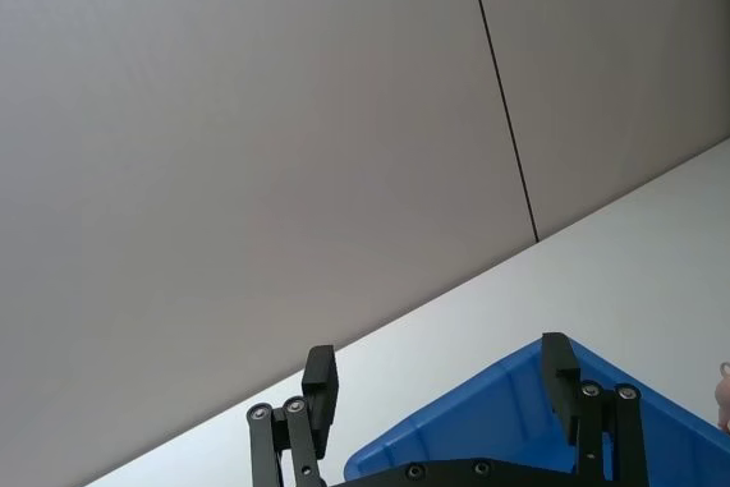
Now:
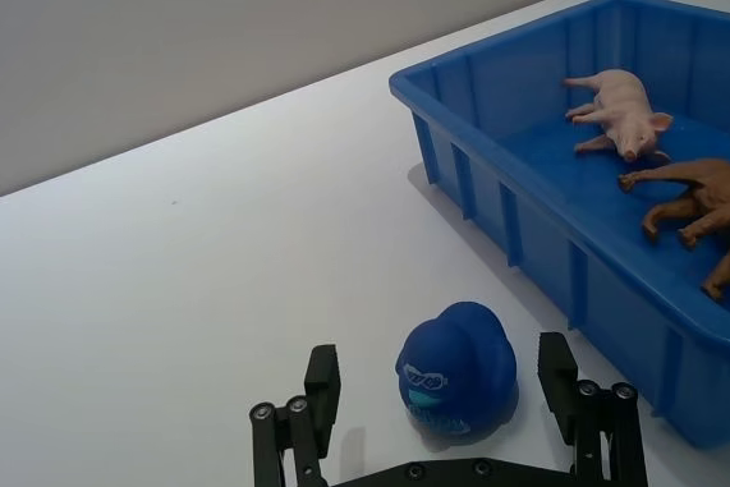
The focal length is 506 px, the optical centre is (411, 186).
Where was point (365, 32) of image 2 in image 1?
[334, 323]
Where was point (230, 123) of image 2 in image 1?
[203, 448]
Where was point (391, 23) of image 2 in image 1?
[359, 310]
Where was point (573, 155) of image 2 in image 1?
out of view
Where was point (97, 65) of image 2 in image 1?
[72, 407]
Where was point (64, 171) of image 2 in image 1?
out of view
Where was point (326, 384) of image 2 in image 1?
on the gripper
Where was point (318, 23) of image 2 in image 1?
[290, 325]
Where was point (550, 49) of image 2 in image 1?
[497, 401]
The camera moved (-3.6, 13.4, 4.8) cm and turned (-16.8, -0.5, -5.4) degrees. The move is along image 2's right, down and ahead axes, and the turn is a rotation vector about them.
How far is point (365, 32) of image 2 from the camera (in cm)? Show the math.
Same point in image 1: (334, 323)
Lens distortion: small
Without the rotation = (334, 323) rotated by (16.8, 0.5, 5.4) degrees = (336, 164)
Shift in y = 164 - 32 = 132 px
Pixels from centre = 164 - 186 = -22 px
Depth = (focal length * move down - pixels from centre * move ahead) / shift = (506 * 13.4 - (-22) * 4.8) / 132 = (6780.4 - (-105.6)) / 132 = 6886 / 132 = 52.2 cm
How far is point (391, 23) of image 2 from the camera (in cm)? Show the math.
Same point in image 1: (359, 310)
Lens distortion: small
Without the rotation = (359, 310) rotated by (16.8, 0.5, 5.4) degrees = (361, 154)
Shift in y = 154 - 23 = 131 px
Pixels from centre = 154 - 186 = -32 px
Depth = (focal length * move down - pixels from centre * move ahead) / shift = (506 * 13.4 - (-32) * 4.8) / 131 = (6780.4 - (-153.6)) / 131 = 6934 / 131 = 52.9 cm
